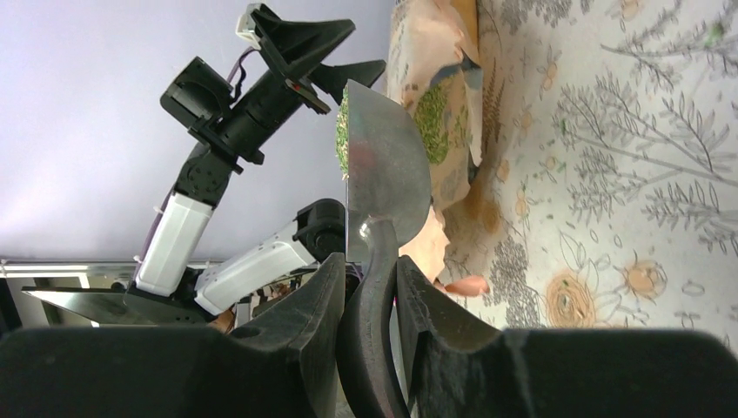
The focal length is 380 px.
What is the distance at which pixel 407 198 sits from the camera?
17.4cm

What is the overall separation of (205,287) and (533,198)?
0.503 m

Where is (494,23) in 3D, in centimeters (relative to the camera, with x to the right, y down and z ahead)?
(10.1, -15.7, 30.9)

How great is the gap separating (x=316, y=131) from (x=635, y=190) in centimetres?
69.9

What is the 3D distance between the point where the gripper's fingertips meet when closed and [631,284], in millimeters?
125

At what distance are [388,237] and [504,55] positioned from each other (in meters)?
0.218

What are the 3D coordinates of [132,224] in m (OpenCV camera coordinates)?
(-0.547, 0.025, 0.851)

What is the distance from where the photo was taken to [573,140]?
0.704ft

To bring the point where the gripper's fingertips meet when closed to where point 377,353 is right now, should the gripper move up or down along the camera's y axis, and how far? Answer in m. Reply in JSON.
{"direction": "down", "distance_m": 0.021}

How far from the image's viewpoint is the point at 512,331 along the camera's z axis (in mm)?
36

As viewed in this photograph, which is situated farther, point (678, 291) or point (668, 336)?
point (678, 291)

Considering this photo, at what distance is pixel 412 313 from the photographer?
0.088 m

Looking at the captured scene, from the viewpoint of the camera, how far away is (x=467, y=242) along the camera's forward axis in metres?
0.351

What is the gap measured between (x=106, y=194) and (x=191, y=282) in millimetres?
397

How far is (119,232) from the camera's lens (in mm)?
856

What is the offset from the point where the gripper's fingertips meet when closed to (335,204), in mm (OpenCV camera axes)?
(-56, -32, 423)

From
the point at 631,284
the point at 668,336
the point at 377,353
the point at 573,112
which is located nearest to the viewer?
the point at 668,336

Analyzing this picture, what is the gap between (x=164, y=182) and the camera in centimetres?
81.6

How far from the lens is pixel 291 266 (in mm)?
571

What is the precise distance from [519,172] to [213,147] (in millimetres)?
359

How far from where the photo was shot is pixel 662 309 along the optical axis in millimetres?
158

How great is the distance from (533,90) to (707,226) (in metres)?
0.144

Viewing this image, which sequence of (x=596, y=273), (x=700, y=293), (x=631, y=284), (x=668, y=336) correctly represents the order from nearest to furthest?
(x=668, y=336) < (x=700, y=293) < (x=631, y=284) < (x=596, y=273)

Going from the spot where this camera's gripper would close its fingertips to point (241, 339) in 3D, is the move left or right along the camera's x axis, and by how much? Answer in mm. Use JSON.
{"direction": "left", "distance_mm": 23}

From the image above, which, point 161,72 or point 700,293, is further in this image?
point 161,72

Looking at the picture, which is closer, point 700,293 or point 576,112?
point 700,293

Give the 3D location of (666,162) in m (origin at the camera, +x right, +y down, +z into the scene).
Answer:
(0.125, -0.022, 0.158)
